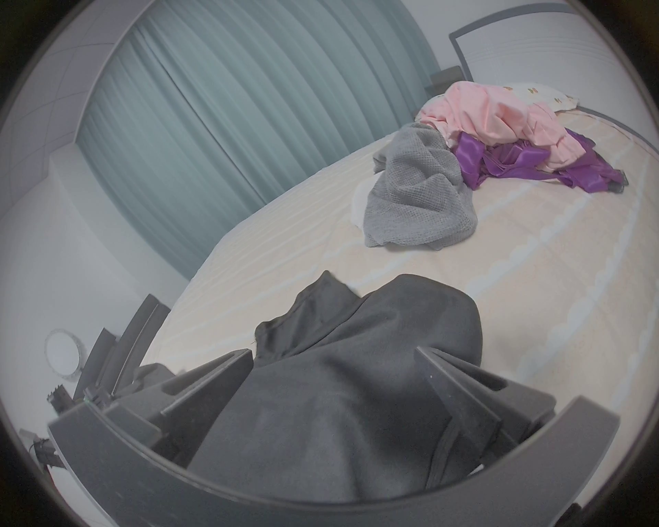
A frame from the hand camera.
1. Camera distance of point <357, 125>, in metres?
About 1.041 metres
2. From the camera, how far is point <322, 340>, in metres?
About 0.160 metres
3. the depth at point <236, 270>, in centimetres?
About 48.1 centimetres
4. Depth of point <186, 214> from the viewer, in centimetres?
About 145.5 centimetres
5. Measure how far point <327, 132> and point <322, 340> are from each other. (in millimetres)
About 1340 millimetres
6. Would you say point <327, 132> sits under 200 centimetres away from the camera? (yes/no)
Yes
